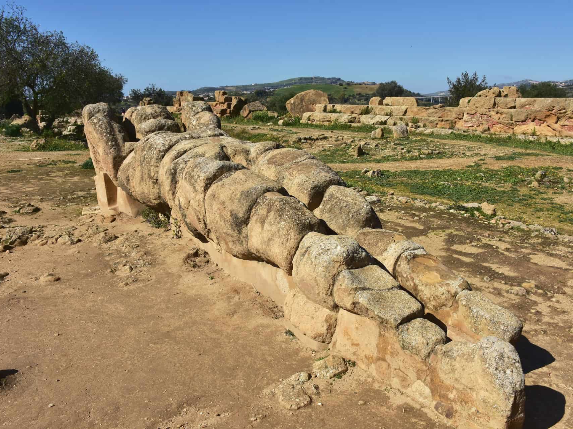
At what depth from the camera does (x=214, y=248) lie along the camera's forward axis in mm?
7058

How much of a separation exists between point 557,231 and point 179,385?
723 cm

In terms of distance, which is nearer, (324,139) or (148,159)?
(148,159)

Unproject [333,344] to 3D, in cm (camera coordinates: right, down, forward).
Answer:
(50, 137, 469)

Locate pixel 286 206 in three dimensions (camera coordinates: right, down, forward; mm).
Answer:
(0, -94, 5224)

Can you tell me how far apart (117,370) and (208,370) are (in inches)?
37.0

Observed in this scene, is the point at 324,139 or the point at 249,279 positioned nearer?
the point at 249,279

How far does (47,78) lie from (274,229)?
23038 mm

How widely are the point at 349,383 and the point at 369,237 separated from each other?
5.87 ft

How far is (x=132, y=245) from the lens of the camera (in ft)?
26.2

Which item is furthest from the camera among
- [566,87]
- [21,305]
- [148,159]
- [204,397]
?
[566,87]

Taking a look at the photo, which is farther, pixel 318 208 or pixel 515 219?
pixel 515 219

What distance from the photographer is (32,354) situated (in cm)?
497

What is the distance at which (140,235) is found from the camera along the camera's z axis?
8374mm

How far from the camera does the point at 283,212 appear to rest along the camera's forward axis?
5146 mm

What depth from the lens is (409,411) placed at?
3.91m

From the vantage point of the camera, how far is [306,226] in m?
5.07

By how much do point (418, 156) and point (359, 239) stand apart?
36.6ft

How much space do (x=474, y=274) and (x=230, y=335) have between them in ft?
12.5

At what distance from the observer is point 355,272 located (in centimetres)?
450

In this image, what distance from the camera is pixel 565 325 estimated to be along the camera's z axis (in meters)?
5.38

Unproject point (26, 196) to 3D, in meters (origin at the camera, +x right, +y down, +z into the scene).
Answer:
(-6.61, -0.45, 11.46)

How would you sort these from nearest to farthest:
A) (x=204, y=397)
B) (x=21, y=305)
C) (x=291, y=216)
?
1. (x=204, y=397)
2. (x=291, y=216)
3. (x=21, y=305)
